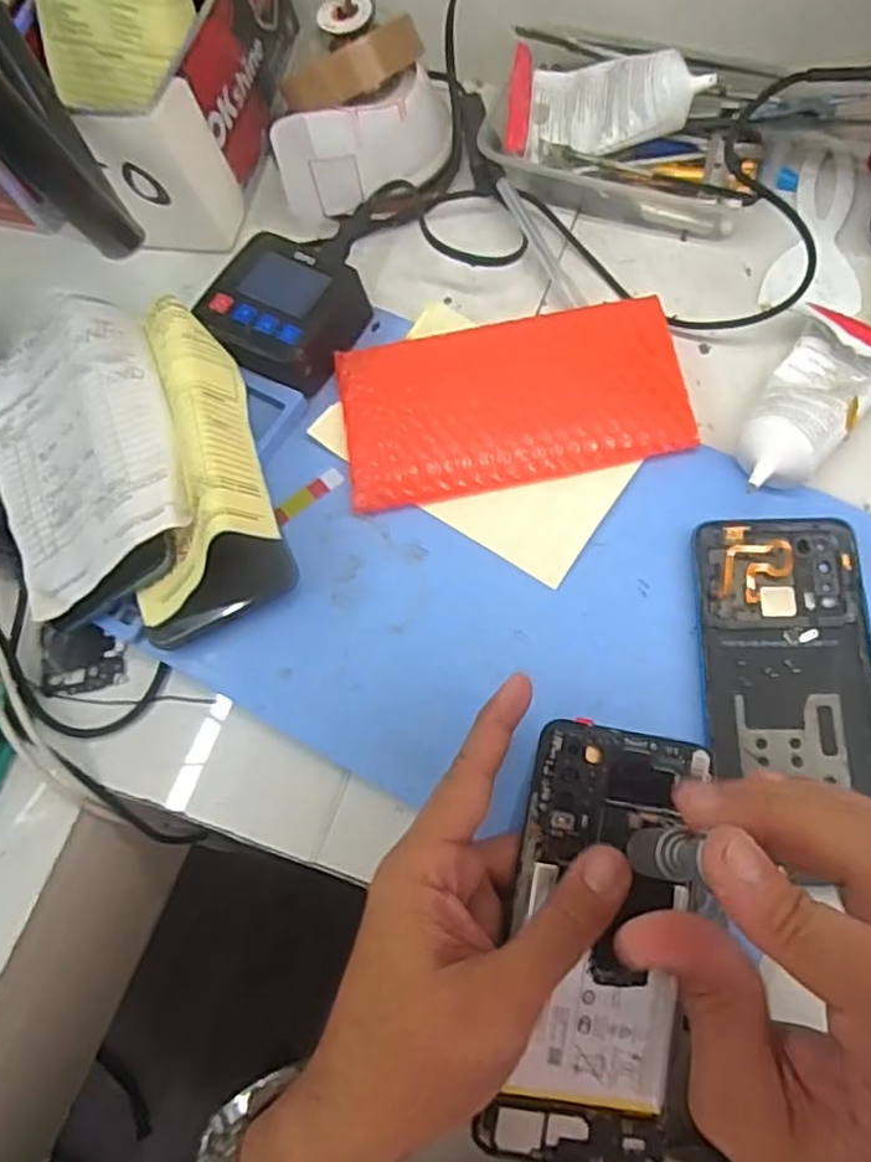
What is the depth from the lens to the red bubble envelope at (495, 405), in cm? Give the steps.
Edge pixels: (345, 436), (681, 372)
Actual span parallel to the image plane: about 17.6 cm
Span in pixels = sqrt((681 - 345)^2 + (436 - 372)^2) = 342 px
Focal length: about 760 px
Distance = focal length * actual span / span in pixels = 760 * 17.6 / 342 = 39.1 cm
